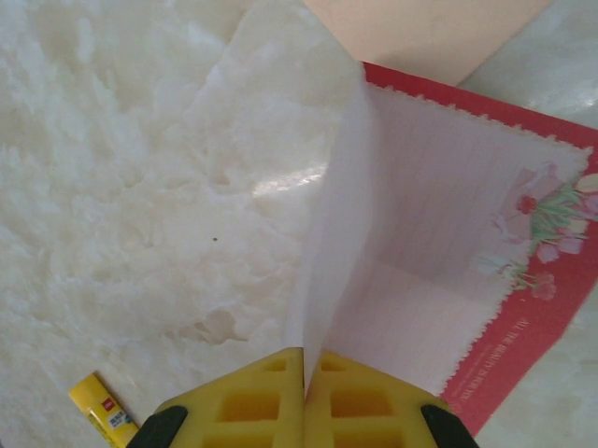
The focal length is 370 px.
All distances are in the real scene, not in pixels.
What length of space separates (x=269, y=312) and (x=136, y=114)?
0.492 feet

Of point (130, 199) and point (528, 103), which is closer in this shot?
point (528, 103)

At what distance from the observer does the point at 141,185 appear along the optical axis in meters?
0.246

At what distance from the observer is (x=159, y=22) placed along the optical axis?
20.0 centimetres

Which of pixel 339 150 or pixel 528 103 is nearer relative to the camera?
pixel 528 103

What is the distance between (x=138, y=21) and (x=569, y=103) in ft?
0.708

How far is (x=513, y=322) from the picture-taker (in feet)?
0.555

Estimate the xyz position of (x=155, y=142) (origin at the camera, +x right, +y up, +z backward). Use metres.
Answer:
(-0.090, 0.054, -0.229)

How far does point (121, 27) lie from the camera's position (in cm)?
21.1

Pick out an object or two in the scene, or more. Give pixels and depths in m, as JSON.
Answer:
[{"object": "thin red-bordered pink paper letter", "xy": [420, 252], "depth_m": 0.176}]

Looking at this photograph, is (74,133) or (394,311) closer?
(394,311)

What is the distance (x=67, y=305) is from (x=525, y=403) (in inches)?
14.28

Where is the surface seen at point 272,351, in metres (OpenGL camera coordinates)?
(-0.018, -0.083, -0.246)

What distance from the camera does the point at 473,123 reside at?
0.496 ft

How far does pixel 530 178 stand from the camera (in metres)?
0.149

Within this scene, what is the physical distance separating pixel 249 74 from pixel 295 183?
6.1cm

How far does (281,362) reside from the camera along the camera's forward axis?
8.2 cm

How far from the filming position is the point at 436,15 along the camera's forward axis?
146 millimetres
